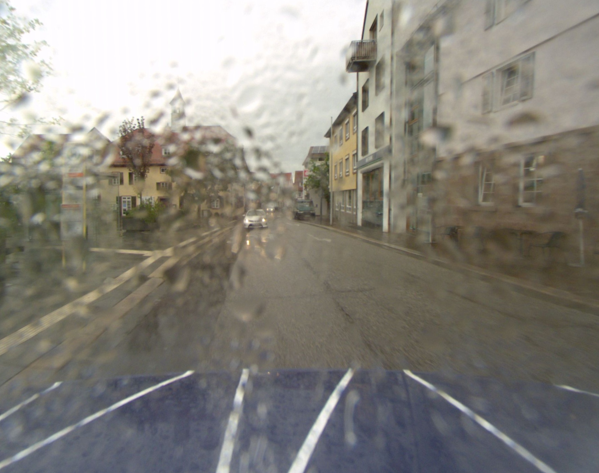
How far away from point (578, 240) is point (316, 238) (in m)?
9.42

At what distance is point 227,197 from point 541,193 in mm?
31204

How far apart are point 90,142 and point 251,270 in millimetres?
60246

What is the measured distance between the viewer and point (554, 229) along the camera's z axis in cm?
885

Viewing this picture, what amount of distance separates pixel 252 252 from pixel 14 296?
7.09m

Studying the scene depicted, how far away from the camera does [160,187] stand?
35.7m

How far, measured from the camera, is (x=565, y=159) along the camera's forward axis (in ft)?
27.8

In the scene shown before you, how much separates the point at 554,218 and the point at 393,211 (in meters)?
8.10

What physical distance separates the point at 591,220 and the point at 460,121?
537 cm

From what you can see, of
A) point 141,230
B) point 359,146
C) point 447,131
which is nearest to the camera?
point 447,131

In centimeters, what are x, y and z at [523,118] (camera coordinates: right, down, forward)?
(596, -328, 951)

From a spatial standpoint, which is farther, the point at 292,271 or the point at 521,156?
the point at 521,156

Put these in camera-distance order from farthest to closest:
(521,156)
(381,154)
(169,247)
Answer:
(381,154), (169,247), (521,156)

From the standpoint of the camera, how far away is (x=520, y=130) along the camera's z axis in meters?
9.61

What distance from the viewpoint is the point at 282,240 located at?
15.4m

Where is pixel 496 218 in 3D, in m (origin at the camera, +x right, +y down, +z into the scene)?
(5.73, -0.59, 10.54)

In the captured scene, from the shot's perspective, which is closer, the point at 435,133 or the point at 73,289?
the point at 73,289

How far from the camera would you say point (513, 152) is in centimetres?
980

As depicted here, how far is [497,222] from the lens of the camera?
34.3 feet

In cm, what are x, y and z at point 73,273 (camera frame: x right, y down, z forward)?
(-544, 91, 678)

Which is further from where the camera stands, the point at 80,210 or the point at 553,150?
the point at 553,150

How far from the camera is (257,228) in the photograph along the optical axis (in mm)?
23004

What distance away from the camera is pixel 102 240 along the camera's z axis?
12.6m
